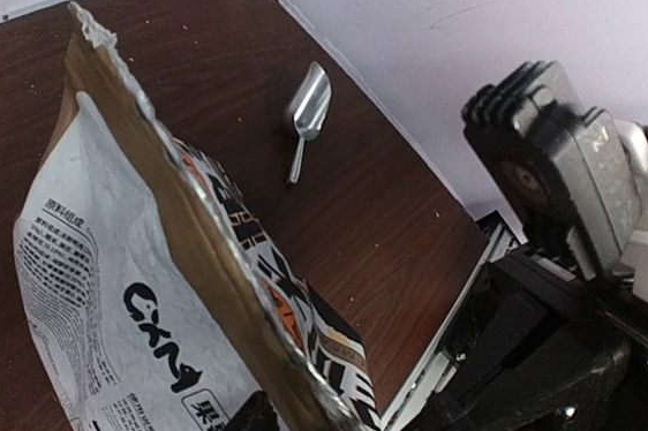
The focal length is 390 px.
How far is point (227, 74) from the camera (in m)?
0.506
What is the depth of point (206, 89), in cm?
47.5
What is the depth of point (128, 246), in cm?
11.1
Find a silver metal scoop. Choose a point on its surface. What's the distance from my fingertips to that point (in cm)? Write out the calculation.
Where the fingertips would meet: at (352, 411), depth ~ 9.3 cm
Silver metal scoop: at (308, 106), depth ~ 48.9 cm
Ahead = object depth - fingertip depth = 48.9 - 9.3 = 39.6 cm
Right of the fingertips ~ -5.3 cm
Down from the fingertips ~ -18.7 cm
Total distance = sqrt(ahead**2 + right**2 + down**2) = sqrt(39.6**2 + (-5.3)**2 + (-18.7)**2) = 44.1 cm
